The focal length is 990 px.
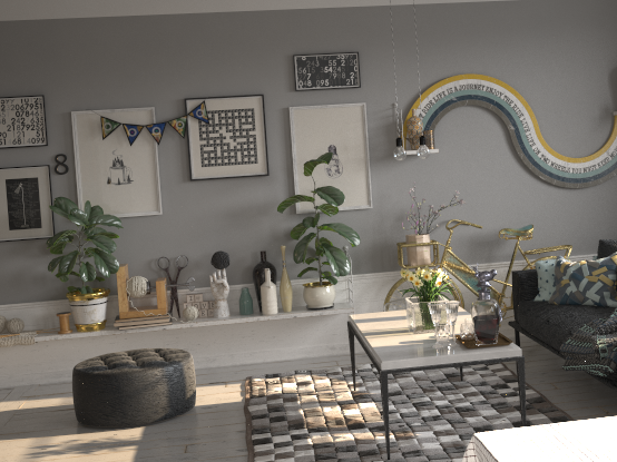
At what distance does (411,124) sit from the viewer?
24.0 ft

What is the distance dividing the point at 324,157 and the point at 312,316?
1.26 metres

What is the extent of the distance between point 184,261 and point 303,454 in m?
2.69

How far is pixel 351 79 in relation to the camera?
740cm

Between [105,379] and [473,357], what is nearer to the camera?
[473,357]

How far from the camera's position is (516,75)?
24.6 feet

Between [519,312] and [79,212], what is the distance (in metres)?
3.10

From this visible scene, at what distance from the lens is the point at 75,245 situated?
7.09 meters

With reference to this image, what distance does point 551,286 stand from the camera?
22.2 feet

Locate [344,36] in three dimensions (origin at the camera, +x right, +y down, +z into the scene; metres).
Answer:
(0.27, -1.47, 7.39)

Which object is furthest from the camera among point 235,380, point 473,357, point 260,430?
point 235,380

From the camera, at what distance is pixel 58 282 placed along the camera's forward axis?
738cm

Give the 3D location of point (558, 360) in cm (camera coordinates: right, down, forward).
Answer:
(173, 90, 674)

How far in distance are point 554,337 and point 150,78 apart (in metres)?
3.46

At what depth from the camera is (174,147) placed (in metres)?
7.37

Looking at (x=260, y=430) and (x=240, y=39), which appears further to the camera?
(x=240, y=39)

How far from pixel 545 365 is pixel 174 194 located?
295 centimetres

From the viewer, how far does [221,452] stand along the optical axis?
5333 mm

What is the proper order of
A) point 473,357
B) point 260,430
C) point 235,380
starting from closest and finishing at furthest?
point 473,357, point 260,430, point 235,380

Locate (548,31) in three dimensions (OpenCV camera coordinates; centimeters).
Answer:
(187, -156, 750)

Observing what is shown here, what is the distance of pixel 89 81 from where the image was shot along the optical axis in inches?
287

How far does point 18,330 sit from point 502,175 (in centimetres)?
373
